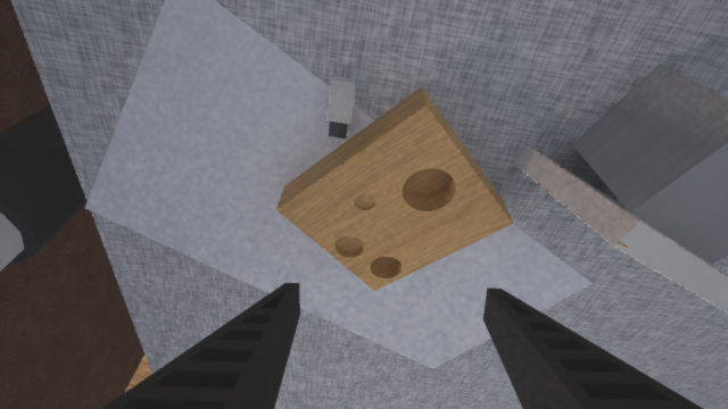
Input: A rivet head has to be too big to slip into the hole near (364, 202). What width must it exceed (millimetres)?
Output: ~15 millimetres
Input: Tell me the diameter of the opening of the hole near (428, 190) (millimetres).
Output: ~35 millimetres
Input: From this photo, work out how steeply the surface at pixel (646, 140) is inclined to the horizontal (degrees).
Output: ~90 degrees
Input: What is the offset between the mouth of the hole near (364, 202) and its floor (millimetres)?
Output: ~3 millimetres
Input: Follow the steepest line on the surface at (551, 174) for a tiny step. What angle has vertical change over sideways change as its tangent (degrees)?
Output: ~90 degrees
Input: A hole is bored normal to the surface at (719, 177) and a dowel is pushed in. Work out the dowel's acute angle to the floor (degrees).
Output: ~90 degrees
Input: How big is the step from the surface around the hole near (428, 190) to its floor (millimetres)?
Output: ~21 millimetres
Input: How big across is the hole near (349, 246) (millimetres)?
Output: ~23 millimetres
